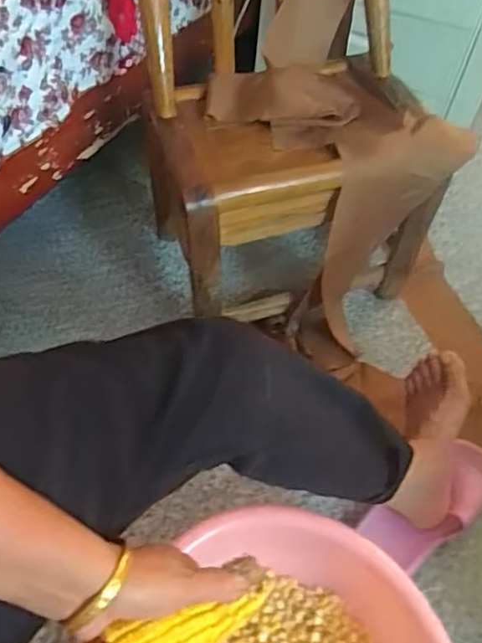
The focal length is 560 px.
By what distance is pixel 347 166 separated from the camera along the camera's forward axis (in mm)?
677

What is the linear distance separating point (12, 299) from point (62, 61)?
0.389m

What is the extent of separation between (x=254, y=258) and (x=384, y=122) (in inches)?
13.79

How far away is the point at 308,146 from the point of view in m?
0.713

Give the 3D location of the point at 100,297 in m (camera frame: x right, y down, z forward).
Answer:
(-0.232, -0.042, 0.918)

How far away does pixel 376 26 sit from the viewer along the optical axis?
74.5 centimetres

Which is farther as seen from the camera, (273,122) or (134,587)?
(273,122)

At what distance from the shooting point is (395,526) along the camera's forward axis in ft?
2.402

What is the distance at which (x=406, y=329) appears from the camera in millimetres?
913

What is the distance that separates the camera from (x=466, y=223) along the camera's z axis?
41.57 inches

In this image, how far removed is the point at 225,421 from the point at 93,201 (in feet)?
2.323

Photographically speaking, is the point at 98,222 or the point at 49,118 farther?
the point at 98,222

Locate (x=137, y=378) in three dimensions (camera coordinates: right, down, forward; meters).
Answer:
(-0.078, 0.040, 0.426)

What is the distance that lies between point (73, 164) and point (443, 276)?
24.54 inches

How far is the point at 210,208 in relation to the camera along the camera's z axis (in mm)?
645

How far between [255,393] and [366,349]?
0.452 m

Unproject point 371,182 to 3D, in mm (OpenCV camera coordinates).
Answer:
(160, -173, 694)

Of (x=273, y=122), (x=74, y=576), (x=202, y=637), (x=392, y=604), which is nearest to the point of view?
(x=74, y=576)

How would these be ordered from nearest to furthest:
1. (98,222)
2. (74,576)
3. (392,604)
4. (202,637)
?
(74,576) → (202,637) → (392,604) → (98,222)

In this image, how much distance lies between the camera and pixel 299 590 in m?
0.695

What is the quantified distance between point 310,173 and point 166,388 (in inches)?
14.13

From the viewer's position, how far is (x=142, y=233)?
3.276ft

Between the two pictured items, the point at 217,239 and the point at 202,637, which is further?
the point at 217,239
